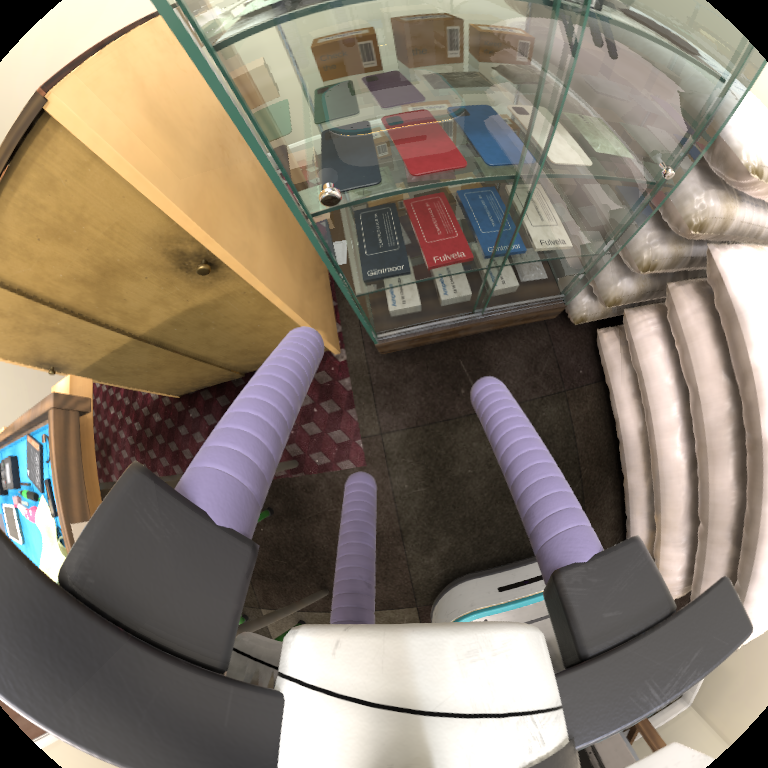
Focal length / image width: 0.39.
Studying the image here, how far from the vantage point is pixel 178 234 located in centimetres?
28.1

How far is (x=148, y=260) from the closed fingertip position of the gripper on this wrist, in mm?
401

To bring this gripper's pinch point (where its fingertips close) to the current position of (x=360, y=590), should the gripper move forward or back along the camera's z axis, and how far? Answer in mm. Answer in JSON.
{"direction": "back", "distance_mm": 45}

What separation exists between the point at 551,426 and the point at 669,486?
0.384 meters

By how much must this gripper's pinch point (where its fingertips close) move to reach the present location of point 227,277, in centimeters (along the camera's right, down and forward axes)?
(-24.3, -17.6, 26.5)

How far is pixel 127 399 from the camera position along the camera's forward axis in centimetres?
100.3

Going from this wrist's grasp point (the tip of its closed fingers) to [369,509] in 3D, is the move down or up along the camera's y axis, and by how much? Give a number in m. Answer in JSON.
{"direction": "down", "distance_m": 0.048}

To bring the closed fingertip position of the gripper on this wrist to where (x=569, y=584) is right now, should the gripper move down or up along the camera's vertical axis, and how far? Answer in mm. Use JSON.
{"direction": "down", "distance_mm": 31}

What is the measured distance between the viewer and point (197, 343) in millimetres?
598

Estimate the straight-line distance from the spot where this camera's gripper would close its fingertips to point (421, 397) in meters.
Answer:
0.696

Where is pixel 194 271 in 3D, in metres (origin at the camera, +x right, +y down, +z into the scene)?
(-0.279, -0.166, 0.363)

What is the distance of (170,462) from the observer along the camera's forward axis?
0.920 metres

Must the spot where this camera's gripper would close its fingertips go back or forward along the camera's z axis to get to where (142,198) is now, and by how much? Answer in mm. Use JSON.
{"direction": "forward", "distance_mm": 65}

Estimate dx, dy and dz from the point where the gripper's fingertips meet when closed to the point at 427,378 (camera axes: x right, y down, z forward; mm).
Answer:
(120, -26, 694)

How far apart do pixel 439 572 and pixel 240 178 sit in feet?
3.395

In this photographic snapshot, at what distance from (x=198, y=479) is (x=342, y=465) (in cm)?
82.1

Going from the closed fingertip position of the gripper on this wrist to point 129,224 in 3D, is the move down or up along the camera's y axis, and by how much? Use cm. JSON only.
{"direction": "up", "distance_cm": 19.7}

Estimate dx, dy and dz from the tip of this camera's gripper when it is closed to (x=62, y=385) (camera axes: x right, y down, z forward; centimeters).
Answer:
(-36.0, -0.9, 5.9)

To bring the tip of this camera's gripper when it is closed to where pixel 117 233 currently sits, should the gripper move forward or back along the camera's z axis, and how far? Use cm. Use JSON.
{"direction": "forward", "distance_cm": 8.9}

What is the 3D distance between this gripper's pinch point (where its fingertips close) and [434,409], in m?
0.694
